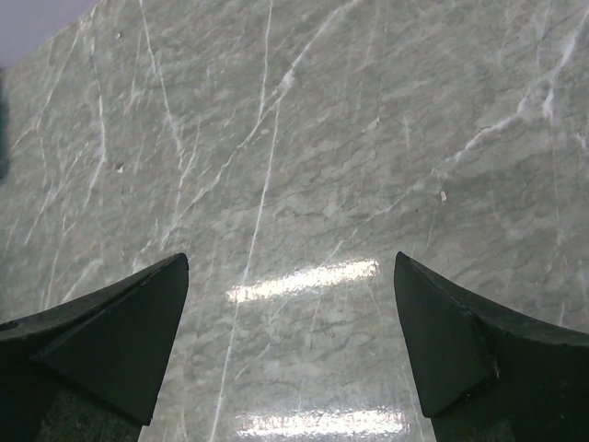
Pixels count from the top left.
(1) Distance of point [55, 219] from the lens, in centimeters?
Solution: 46.9 cm.
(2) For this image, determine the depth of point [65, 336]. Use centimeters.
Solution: 7.4 cm.
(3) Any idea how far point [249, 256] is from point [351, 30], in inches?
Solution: 8.8 in.
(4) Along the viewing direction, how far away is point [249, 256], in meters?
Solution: 0.326 m.
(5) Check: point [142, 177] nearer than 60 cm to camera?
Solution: Yep.
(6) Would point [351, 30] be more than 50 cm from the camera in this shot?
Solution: Nope.
